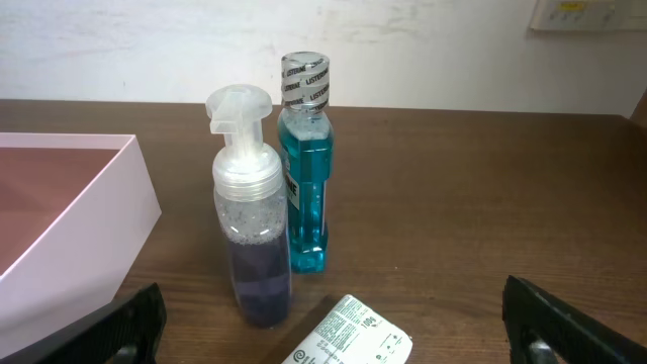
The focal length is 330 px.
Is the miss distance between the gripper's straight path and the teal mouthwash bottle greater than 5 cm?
no
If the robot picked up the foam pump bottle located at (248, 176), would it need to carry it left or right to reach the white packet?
right
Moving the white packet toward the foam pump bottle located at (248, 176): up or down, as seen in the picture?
up
